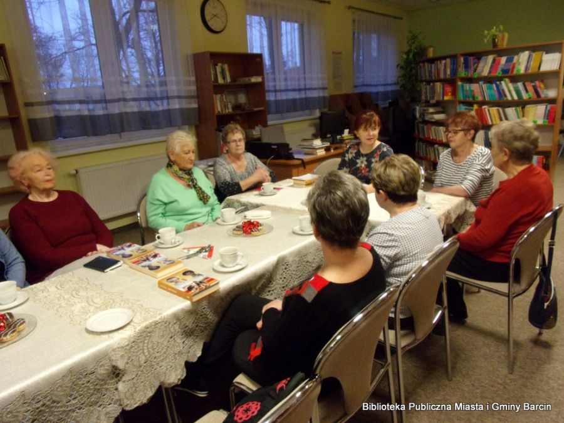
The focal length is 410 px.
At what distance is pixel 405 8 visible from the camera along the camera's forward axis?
328 inches

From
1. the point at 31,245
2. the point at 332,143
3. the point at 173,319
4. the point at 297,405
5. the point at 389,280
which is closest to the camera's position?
the point at 297,405

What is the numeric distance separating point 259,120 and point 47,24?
8.51 feet

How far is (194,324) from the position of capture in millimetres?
1381

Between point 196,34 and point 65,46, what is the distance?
160 cm

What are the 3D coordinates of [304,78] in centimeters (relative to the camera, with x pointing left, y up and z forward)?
(-35, 204, 622)

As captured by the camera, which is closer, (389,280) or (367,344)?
(367,344)

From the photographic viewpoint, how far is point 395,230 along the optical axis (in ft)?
5.03

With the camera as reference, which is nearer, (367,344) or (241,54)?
(367,344)

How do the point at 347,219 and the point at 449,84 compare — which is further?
the point at 449,84

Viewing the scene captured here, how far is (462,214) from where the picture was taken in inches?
97.5

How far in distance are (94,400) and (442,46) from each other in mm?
9147

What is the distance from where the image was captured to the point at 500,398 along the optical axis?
5.77ft

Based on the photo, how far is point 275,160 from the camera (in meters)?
4.20

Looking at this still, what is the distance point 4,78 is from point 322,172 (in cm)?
267

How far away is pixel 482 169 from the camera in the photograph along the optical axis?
8.14 ft

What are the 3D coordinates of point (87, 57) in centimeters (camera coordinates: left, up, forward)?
(185, 147, 388)

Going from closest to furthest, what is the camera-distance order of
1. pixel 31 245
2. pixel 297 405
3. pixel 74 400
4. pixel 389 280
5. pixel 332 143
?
pixel 297 405 → pixel 74 400 → pixel 389 280 → pixel 31 245 → pixel 332 143

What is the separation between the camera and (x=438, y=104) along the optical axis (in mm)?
6000

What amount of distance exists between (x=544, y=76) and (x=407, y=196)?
173 inches

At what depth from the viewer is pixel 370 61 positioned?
7.61 m

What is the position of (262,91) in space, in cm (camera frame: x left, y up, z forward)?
(26, 157, 533)

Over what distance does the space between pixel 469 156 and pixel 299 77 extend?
13.3ft
